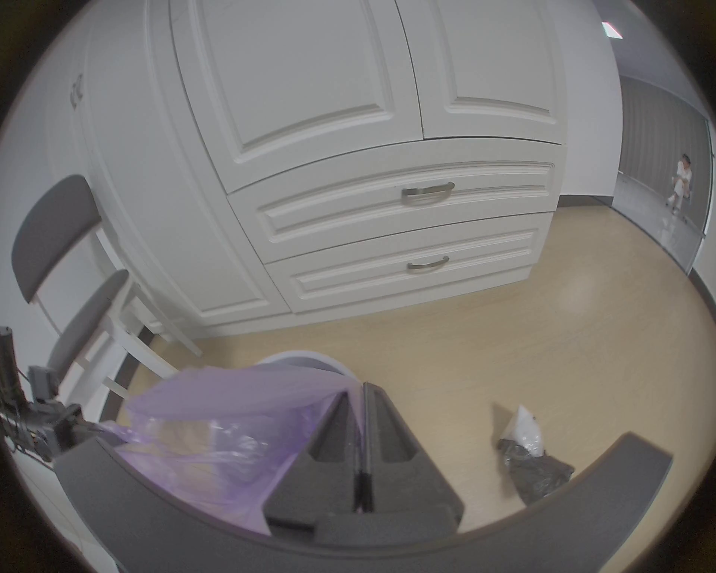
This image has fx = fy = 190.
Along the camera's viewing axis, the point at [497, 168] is 313 mm out.
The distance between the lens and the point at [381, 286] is 515 mm.
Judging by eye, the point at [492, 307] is 518 mm from the camera.
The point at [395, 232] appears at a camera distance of 415 mm.
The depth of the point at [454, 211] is 381 mm.
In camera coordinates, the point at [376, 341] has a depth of 532 mm.
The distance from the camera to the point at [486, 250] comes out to 454 mm.
